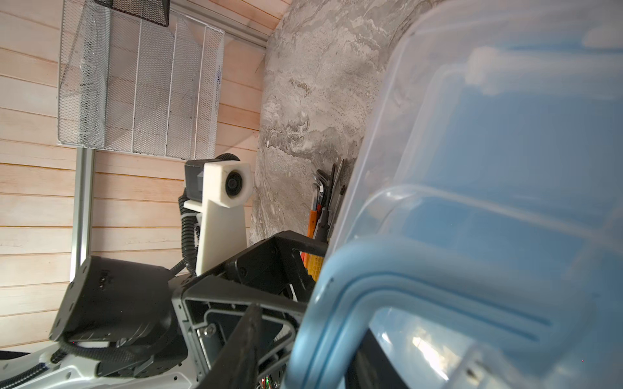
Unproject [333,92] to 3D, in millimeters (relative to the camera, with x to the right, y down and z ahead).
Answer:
(56, -142, 333)

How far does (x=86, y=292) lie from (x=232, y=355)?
15.8 cm

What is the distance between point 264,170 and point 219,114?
0.254 m

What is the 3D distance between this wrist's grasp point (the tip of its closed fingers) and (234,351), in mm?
33

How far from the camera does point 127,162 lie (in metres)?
0.609

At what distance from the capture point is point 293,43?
48.3 cm

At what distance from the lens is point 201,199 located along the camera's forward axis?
0.167 metres

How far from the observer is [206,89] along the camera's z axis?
1.979 ft

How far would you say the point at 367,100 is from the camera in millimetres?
267

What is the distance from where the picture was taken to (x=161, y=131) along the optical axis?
594 mm

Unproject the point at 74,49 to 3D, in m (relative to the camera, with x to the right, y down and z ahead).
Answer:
(-0.492, -0.295, 0.481)

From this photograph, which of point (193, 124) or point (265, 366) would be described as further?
point (193, 124)

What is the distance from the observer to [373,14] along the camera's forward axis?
26.6cm

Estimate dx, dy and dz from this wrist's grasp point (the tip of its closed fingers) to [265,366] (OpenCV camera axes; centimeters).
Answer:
(-1.5, 3.8, 2.2)

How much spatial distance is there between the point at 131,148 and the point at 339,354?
0.683 metres

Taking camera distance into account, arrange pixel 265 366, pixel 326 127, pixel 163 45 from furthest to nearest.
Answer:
pixel 163 45, pixel 326 127, pixel 265 366

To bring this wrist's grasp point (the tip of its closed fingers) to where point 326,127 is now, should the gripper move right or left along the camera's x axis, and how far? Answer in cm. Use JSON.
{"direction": "right", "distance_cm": 4.8}

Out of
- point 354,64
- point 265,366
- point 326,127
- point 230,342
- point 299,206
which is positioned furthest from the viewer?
point 299,206

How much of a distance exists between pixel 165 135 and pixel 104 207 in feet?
0.835

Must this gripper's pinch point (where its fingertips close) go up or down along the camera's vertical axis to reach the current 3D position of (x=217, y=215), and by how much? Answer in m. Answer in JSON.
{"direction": "up", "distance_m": 0.033}

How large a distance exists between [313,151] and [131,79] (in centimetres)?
53.0

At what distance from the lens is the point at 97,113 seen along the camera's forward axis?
0.526 metres

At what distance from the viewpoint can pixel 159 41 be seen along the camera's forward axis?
1.850 feet

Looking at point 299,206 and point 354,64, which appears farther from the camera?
point 299,206

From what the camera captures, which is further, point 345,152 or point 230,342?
point 345,152

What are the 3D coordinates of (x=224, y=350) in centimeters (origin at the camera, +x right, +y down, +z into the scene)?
(-2.3, 4.7, 6.8)

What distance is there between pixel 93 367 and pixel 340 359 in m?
0.292
